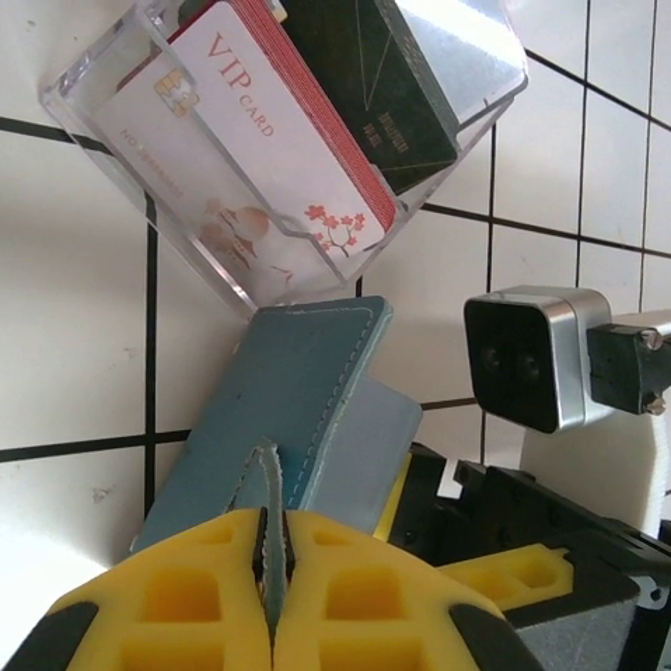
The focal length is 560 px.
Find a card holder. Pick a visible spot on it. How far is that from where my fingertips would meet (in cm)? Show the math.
Where the fingertips would meet: at (273, 541), depth ~ 9.4 cm
Card holder: at (262, 251), depth ~ 19.8 cm
Forward = object depth - fingertip depth = 19.8 - 9.4 = 10.4 cm
Right of the fingertips ~ -0.2 cm
Down from the fingertips ~ -6.6 cm
Total distance = sqrt(forward**2 + right**2 + down**2) = sqrt(10.4**2 + (-0.2)**2 + (-6.6)**2) = 12.3 cm
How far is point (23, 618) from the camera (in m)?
0.174
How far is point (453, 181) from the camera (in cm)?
28.6
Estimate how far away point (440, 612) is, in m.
0.060
